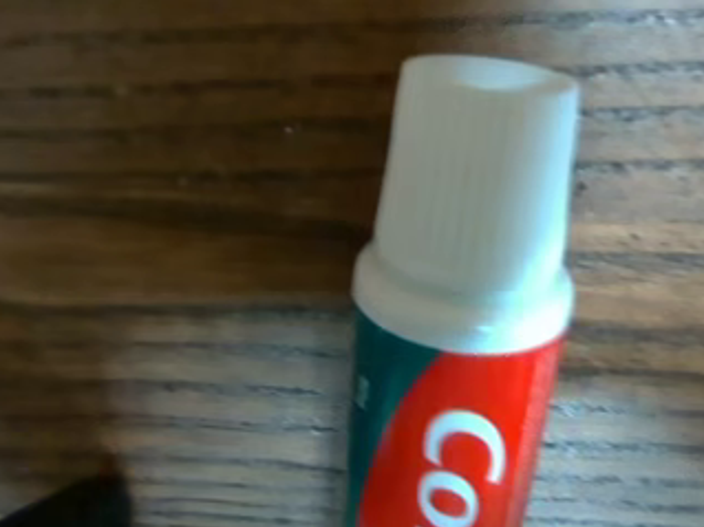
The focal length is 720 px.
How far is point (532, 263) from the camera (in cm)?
6.3
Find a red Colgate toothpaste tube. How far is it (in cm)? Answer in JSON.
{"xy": [464, 294], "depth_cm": 6.2}
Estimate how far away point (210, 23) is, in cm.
7.2
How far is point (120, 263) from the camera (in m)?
0.08
